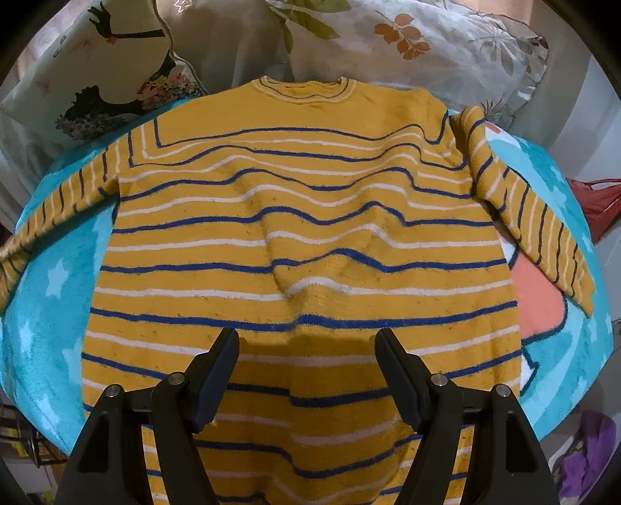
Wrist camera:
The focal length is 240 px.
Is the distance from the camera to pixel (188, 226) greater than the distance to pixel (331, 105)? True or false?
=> False.
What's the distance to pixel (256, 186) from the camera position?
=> 17.1 cm.
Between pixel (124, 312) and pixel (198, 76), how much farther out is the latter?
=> 14.3 cm.
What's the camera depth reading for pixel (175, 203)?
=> 18.2 cm.
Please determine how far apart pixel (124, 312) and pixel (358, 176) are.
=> 22.4 cm.
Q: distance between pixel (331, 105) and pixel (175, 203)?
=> 22.1 cm.
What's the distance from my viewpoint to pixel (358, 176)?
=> 19.2 cm.
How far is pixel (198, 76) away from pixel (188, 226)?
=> 33.6 cm.
